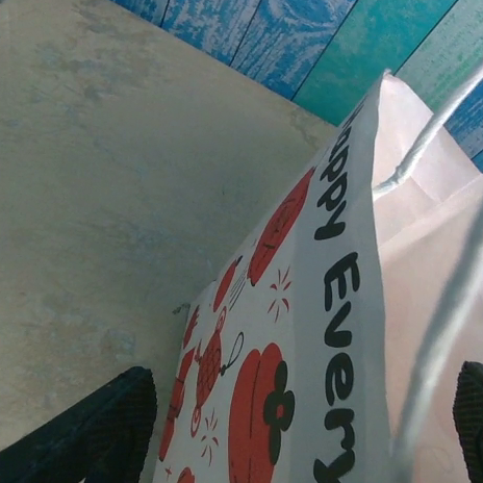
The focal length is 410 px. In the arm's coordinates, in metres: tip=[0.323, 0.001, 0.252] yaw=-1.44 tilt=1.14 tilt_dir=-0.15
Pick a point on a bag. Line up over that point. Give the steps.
Bag: pixel (290, 387)
Spot straight below the gripper: (123, 471)
Offset right in the image ≈ 0.010 m
Offset up in the image ≈ 0.008 m
Image right, in the arm's axes = (cos(yaw), sin(yaw)) = (cos(-1.44), sin(-1.44)) = (0.130, -0.991)
Image up, in the arm's axes = (-sin(yaw), cos(yaw)) = (0.991, 0.130)
Move = offset right · image right + offset up · image up = 0.010 · (0.130, -0.991) + 0.008 · (0.991, 0.130) = (0.009, -0.009) m
New position = tip + move = (0.323, 0.001) + (0.009, -0.009) = (0.332, -0.008) m
Length of the move = √(0.009² + (-0.009)²) = 0.013 m
Lined up to begin with (within 0.02 m)? 0.013 < 0.02, so yes
